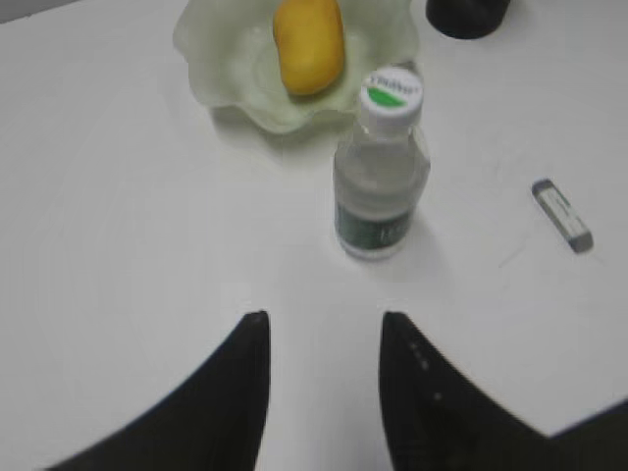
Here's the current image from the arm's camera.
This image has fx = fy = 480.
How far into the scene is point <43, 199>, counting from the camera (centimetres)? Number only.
40.7

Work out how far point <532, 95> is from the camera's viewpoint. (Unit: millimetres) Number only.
429

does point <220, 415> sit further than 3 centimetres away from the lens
yes

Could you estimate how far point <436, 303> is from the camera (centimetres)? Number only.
35.4

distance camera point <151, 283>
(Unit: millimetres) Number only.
370

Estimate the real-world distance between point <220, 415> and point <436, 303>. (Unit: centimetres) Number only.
30.0

